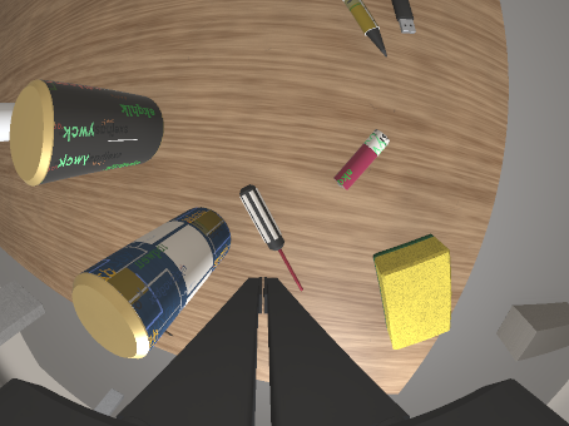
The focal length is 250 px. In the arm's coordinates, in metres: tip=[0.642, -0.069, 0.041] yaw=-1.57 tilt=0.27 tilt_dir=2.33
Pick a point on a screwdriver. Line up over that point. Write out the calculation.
Screwdriver: pixel (265, 223)
Going straight down, the gripper lands at: (283, 230)
Gap right in the image ≈ -0.013 m
Gap up in the image ≈ 0.010 m
Image right, in the arm's axes = (cos(yaw), sin(yaw)) = (cos(-1.57), sin(-1.57)) = (0.001, -1.000)
Image up, in the arm's axes = (-sin(yaw), cos(yaw)) = (1.000, 0.001)
Move = gap right × image right + gap up × image up = -0.013 × (0.001, -1.000) + 0.010 × (1.000, 0.001) = (0.010, 0.013) m
Goal = tip + move = (0.642, -0.069) + (0.010, 0.013) = (0.652, -0.056) m
Length of the move = √(0.010² + 0.013²) = 0.016 m
Lined up before the move (within 0.02 m)? 0.016 < 0.02, so yes
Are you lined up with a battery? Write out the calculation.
Battery: pixel (361, 159)
Going straight down, the gripper lands at: (283, 230)
Gap right in the image ≈ 0.057 m
Gap up in the image ≈ 0.062 m
Image right, in the arm's axes = (cos(yaw), sin(yaw)) = (cos(-1.57), sin(-1.57)) = (0.001, -1.000)
Image up, in the arm's axes = (-sin(yaw), cos(yaw)) = (1.000, 0.001)
Move = gap right × image right + gap up × image up = 0.057 × (0.001, -1.000) + 0.062 × (1.000, 0.001) = (0.062, -0.057) m
Goal = tip + move = (0.642, -0.069) + (0.062, -0.057) = (0.704, -0.126) m
Length of the move = √(0.062² + (-0.057)²) = 0.084 m
Lined up (within 0.02 m)? 0.084 ≥ 0.02, so no
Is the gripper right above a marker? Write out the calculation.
Marker: pixel (354, 4)
Going straight down, the gripper lands at: (283, 230)
Gap right in the image ≈ 0.055 m
Gap up in the image ≈ 0.187 m
Image right, in the arm's axes = (cos(yaw), sin(yaw)) = (cos(-1.57), sin(-1.57)) = (0.001, -1.000)
Image up, in the arm's axes = (-sin(yaw), cos(yaw)) = (1.000, 0.001)
Move = gap right × image right + gap up × image up = 0.055 × (0.001, -1.000) + 0.187 × (1.000, 0.001) = (0.187, -0.055) m
Goal = tip + move = (0.642, -0.069) + (0.187, -0.055) = (0.829, -0.124) m
Length of the move = √(0.187² + (-0.055)²) = 0.195 m
Lined up (within 0.02 m)? 0.195 ≥ 0.02, so no
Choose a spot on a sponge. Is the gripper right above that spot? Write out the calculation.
Sponge: pixel (415, 290)
Going straight down, the gripper lands at: (283, 230)
Gap right in the image ≈ 0.109 m
Gap up in the image ≈ -0.031 m
Image right, in the arm's axes = (cos(yaw), sin(yaw)) = (cos(-1.57), sin(-1.57)) = (0.001, -1.000)
Image up, in the arm's axes = (-sin(yaw), cos(yaw)) = (1.000, 0.001)
Move = gap right × image right + gap up × image up = 0.109 × (0.001, -1.000) + (-0.031) × (1.000, 0.001) = (-0.031, -0.109) m
Goal = tip + move = (0.642, -0.069) + (-0.031, -0.109) = (0.611, -0.178) m
Length of the move = √((-0.031)² + (-0.109)²) = 0.113 m
Lined up (within 0.02 m)? 0.113 ≥ 0.02, so no
